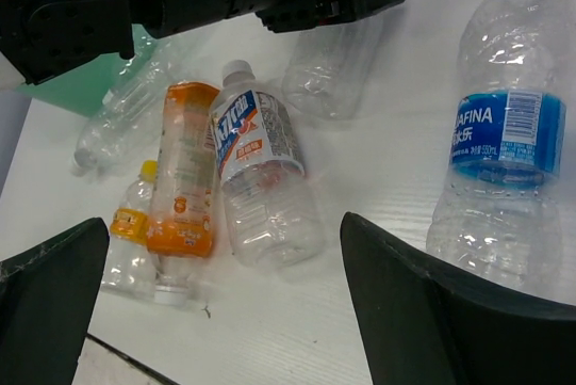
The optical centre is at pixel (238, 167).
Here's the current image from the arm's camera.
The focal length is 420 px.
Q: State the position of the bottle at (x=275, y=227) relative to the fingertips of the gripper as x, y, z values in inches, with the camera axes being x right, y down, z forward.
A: [1.3, 1.0, 6.5]
